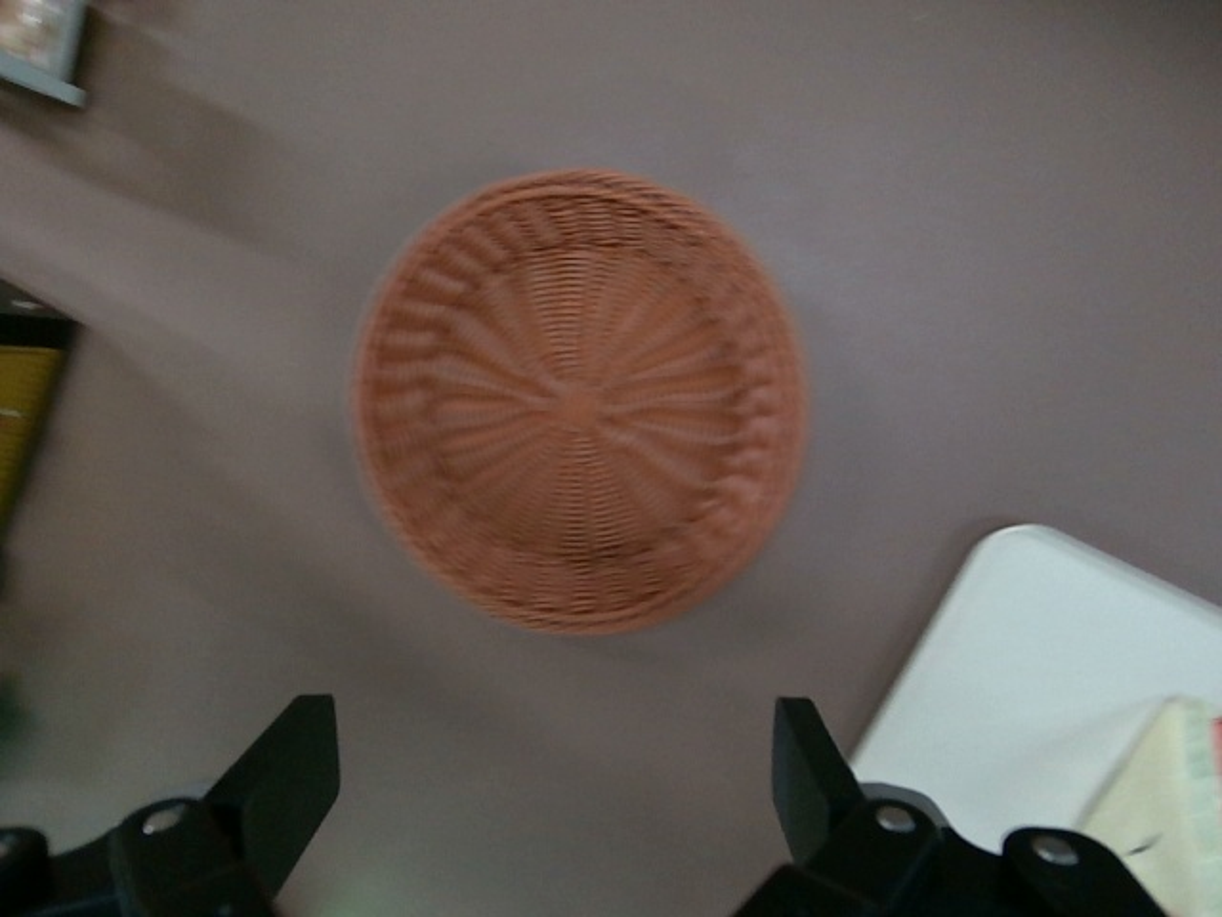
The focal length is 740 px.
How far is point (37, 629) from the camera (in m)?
0.61
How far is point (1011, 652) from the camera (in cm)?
49.9
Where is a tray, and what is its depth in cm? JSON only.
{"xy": [1022, 652], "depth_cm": 49.8}
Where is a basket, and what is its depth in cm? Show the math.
Pixel: (577, 400)
Edge pixels: (417, 239), (744, 566)
Span in the image = √((744 − 417)² + (566 − 239)²) = 462 px
Actual span ≈ 29.2 cm
Depth = focal length × actual span / span in the image = 740 × 29.2 / 462 = 46.8 cm
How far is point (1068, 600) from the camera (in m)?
0.49
